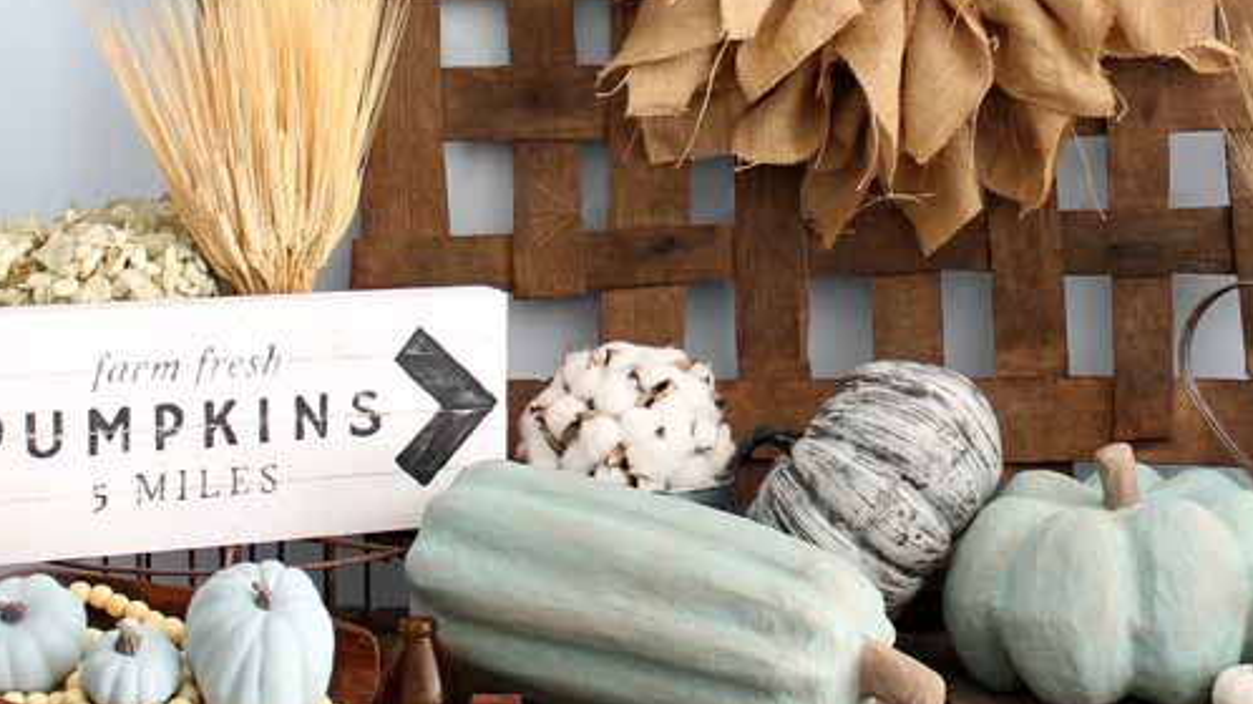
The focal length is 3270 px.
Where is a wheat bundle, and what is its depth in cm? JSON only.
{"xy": [262, 96], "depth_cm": 212.7}
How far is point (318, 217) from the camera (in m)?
2.151
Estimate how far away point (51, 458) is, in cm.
202.4
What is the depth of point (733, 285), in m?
2.370
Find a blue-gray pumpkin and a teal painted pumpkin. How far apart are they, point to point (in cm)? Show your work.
Blue-gray pumpkin: pixel (1118, 584), depth ≈ 194.4 cm
Teal painted pumpkin: pixel (657, 614), depth ≈ 190.6 cm
Gap across the image ≈ 27.2 cm
Depth gap = 194.4 - 190.6 = 3.8 cm
Total distance = sqrt(gap across the image^2 + depth gap^2) = sqrt(27.2^2 + 3.8^2) = 27.5 cm
